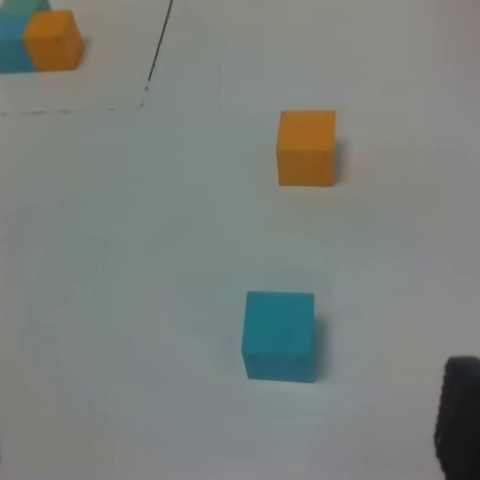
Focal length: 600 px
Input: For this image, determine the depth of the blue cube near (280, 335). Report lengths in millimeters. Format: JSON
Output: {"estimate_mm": 353}
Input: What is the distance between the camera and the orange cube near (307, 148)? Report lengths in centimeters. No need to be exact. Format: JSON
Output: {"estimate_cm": 43}
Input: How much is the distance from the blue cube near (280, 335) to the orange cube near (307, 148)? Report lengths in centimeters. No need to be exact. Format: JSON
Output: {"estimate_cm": 15}
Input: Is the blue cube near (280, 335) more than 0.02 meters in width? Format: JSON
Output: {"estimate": true}
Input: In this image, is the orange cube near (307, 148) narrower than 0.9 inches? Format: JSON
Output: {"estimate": false}
